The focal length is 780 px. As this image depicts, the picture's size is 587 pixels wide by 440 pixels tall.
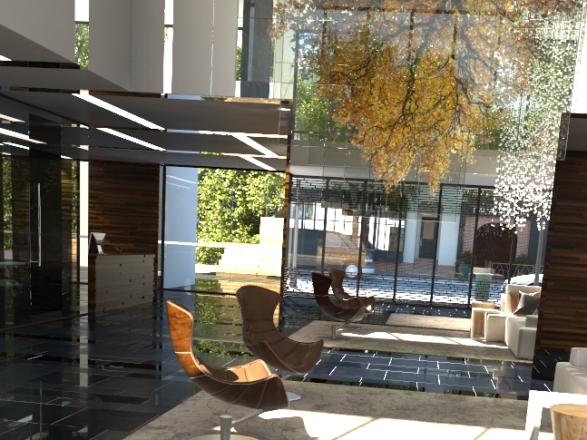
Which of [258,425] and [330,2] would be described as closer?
[258,425]

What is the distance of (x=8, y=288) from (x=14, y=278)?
0.20m

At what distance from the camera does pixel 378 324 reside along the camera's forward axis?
861 cm

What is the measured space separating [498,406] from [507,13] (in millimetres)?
3579

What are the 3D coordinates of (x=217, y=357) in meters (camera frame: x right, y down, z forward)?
(-0.85, 1.51, 8.61)

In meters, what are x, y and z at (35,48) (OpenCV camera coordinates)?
(-2.20, -1.41, 7.34)

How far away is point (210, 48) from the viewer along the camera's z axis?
9.02 meters

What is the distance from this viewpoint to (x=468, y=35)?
7.65m

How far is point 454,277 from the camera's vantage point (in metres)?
8.49

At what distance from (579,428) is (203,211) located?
49.1 ft

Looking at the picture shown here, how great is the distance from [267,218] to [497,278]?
401 inches

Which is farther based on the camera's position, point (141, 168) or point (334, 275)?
point (141, 168)

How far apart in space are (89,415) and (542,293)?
24.6ft

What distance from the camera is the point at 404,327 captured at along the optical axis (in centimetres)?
856

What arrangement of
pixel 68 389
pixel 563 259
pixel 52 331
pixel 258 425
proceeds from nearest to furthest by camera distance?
pixel 258 425 → pixel 68 389 → pixel 52 331 → pixel 563 259

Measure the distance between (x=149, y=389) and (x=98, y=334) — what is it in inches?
142

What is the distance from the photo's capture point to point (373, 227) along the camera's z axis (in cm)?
866

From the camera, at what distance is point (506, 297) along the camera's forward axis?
838 cm

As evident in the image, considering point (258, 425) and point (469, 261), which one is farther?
point (469, 261)

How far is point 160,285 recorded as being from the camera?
18416 mm

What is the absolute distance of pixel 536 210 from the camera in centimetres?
836

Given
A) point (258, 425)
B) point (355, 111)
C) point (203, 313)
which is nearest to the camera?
point (258, 425)

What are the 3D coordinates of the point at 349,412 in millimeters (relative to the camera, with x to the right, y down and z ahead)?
(443, 1513, 6084)
